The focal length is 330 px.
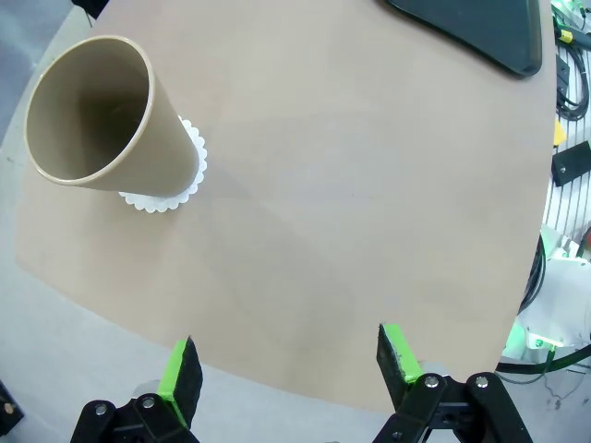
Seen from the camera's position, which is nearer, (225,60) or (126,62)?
(126,62)

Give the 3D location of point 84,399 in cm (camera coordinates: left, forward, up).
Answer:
(83.0, 105.6, -69.1)

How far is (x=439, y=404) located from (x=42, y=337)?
4.881 ft

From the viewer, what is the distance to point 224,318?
283mm

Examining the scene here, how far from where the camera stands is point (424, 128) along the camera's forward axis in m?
0.310

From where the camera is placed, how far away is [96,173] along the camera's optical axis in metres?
0.125

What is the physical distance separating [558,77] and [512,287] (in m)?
0.547

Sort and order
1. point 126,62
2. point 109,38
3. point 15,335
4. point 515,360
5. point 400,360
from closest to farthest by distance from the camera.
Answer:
point 400,360
point 109,38
point 126,62
point 515,360
point 15,335

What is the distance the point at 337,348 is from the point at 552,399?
5.688 feet

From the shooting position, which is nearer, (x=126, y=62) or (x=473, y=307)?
(x=126, y=62)

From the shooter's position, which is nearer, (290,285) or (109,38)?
(109,38)

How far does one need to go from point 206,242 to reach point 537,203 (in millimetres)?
370

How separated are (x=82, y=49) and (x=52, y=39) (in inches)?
62.11

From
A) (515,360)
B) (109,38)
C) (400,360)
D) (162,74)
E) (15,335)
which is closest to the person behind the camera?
(400,360)

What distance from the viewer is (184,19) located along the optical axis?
293mm

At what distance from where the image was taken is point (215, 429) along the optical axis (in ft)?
3.434

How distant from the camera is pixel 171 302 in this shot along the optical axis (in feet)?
0.914

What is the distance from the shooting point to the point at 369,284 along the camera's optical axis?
29.8cm

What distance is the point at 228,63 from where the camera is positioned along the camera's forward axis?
0.295 metres

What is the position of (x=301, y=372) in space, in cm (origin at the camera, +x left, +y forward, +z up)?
(-1.1, 28.9, -13.2)

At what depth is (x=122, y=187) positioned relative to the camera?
6.67 inches

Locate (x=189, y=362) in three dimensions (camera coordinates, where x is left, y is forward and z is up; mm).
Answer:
(39, 120, -52)

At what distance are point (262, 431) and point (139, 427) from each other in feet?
3.915
